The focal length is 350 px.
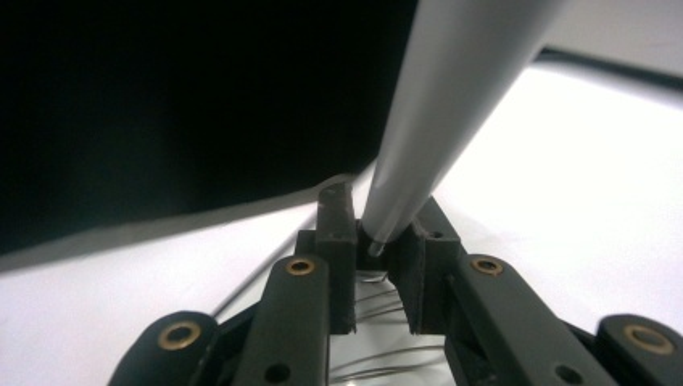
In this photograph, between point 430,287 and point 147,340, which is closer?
point 147,340

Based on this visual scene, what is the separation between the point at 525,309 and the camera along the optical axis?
0.06 metres

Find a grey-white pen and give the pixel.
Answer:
[451,103]

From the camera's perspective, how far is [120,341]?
0.792ft

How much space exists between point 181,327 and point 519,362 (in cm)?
5.4

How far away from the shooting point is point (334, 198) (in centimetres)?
10.6

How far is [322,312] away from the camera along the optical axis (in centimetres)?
6.1

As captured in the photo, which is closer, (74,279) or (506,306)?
(506,306)

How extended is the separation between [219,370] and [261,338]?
0.039 feet

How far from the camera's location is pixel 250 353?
0.169ft

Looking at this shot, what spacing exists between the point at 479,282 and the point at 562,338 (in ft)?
0.06

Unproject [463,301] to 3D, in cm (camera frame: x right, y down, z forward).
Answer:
(2.4, 2.1, 6.9)

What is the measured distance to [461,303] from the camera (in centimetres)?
6.9

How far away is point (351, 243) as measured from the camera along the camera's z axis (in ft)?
0.26

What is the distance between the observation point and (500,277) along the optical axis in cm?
7.0

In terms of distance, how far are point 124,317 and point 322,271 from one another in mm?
253

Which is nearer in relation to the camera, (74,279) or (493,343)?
(493,343)

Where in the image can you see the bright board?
[580, 209]

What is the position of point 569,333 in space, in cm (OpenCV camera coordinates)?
(3.6, 2.2, 5.5)
